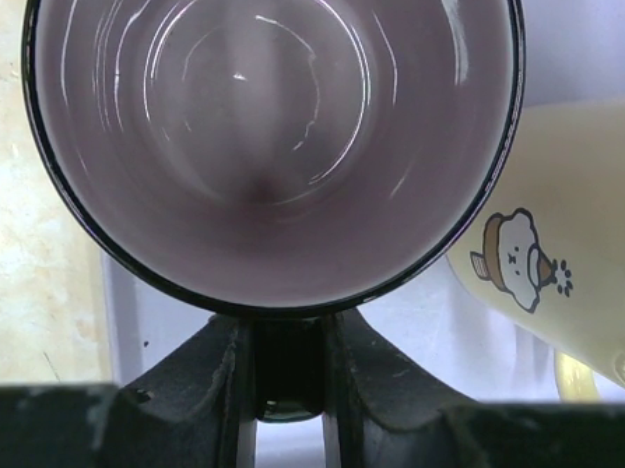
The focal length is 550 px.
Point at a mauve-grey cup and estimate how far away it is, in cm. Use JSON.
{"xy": [273, 73], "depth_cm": 13.4}
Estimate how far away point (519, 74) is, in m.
0.096
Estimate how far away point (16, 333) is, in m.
0.181
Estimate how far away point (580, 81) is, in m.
0.198
